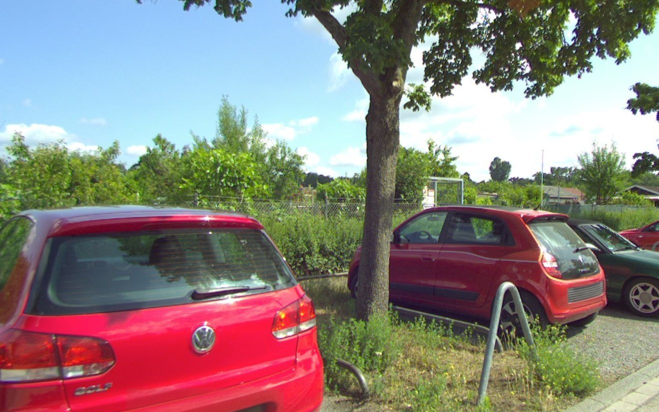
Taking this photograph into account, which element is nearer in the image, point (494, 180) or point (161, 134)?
point (161, 134)

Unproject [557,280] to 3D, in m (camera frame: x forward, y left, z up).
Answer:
(5.32, -2.50, -0.78)

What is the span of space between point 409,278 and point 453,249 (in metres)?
0.82

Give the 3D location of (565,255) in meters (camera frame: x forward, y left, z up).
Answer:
(5.49, -2.66, -0.53)

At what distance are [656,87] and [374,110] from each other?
1723 centimetres

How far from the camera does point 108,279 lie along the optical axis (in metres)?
4.43

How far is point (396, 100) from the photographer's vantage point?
507cm

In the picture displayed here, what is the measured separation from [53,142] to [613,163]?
28.9 m

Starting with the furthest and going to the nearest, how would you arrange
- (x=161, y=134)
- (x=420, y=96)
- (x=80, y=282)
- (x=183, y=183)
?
(x=161, y=134), (x=183, y=183), (x=420, y=96), (x=80, y=282)

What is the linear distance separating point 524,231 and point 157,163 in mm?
15935

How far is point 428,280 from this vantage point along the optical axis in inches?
255

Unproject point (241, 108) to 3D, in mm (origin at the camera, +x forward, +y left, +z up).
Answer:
(32546, 5704, 6143)

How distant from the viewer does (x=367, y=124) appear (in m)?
5.22

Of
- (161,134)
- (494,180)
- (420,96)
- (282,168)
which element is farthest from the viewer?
(494,180)

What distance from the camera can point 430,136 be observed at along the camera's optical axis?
75.9ft

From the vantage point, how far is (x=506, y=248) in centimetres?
571

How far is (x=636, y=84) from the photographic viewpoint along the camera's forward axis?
1797 centimetres

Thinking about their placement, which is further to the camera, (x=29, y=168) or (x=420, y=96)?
(x=29, y=168)

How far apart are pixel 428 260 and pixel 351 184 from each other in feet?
22.9

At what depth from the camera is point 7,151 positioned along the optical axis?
33.7 feet

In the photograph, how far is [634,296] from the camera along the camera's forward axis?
23.1ft

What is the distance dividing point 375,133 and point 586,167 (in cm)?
2944
